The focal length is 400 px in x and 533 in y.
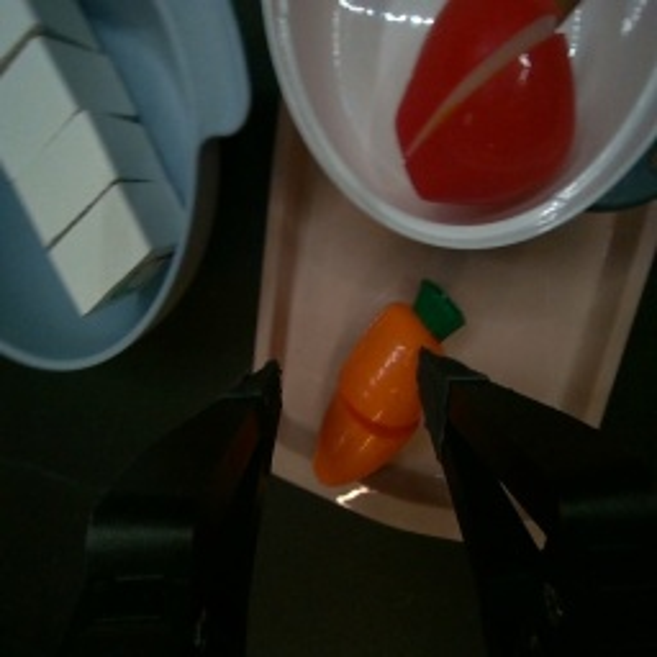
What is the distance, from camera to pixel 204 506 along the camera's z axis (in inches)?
2.95

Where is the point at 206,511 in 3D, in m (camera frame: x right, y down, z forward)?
(-0.023, 0.026, 0.076)

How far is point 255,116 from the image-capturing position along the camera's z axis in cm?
18.0

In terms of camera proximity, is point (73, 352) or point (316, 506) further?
point (316, 506)

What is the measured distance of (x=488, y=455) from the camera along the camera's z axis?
9.5 cm

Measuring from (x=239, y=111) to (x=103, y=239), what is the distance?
62 mm

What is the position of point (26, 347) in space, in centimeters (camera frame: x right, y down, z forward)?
(-12.0, 0.6, 15.7)

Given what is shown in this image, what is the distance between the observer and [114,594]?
0.228 feet

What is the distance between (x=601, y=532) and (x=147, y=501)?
3.20 inches

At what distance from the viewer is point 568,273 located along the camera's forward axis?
0.561 ft

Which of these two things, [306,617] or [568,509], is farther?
[306,617]

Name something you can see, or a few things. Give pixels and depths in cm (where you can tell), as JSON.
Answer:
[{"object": "pink tray", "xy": [527, 386]}, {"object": "carrot", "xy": [381, 406], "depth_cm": 16.3}]

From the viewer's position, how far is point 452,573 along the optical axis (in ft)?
0.68

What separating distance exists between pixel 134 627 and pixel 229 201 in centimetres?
14.8

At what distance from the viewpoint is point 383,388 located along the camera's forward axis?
0.16m

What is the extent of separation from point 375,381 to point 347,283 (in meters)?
0.04

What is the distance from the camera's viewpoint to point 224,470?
0.09 m

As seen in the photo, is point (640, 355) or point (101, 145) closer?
point (101, 145)
